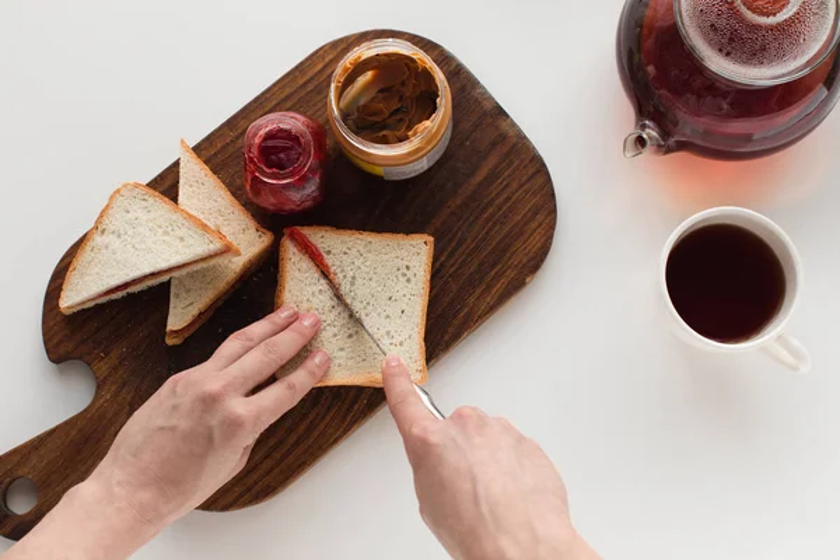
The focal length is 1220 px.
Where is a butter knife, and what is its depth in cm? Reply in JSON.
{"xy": [340, 297], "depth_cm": 80.2}
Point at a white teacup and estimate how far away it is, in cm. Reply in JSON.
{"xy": [793, 284], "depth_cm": 74.9}
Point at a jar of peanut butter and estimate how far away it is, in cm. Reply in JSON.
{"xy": [391, 108], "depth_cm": 76.0}
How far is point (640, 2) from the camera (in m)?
0.738
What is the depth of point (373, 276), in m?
0.802
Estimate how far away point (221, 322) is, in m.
0.814
